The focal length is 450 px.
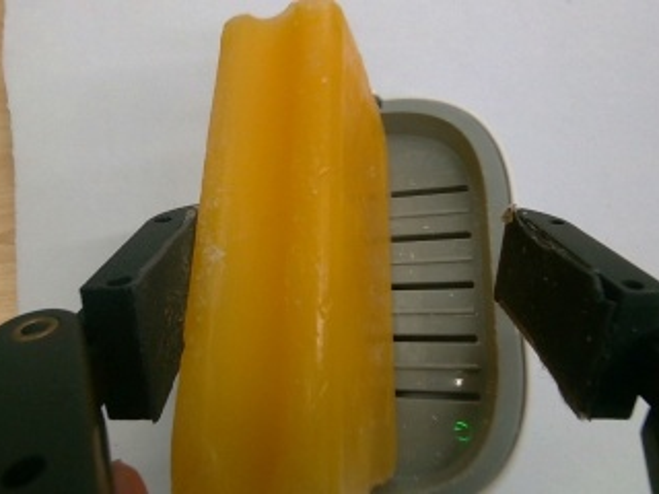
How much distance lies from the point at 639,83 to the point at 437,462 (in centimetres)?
23.8

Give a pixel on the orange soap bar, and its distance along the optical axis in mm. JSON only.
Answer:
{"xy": [291, 268], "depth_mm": 80}

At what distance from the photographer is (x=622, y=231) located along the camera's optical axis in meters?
0.21

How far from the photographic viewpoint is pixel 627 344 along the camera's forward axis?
73 mm

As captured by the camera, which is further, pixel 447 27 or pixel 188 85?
pixel 447 27

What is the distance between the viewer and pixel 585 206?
0.21m

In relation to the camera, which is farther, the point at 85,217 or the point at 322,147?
the point at 85,217

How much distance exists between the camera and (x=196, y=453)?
73mm

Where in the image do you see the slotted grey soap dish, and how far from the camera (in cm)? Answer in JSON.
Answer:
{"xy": [449, 299], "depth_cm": 14.4}

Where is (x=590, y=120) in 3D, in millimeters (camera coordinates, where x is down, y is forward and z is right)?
(-65, 230, 134)

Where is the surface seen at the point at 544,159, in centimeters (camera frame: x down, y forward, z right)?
(-4.2, 21.7, 10.4)

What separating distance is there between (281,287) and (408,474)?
81mm

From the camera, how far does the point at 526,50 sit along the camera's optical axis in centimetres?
23.7

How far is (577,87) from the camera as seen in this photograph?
236 millimetres

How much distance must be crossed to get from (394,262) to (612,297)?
3.17 inches

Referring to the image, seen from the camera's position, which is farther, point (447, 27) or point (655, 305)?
point (447, 27)

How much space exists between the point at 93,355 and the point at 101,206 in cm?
11.4

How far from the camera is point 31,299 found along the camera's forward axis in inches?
6.19

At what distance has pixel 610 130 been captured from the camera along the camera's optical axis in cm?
23.1
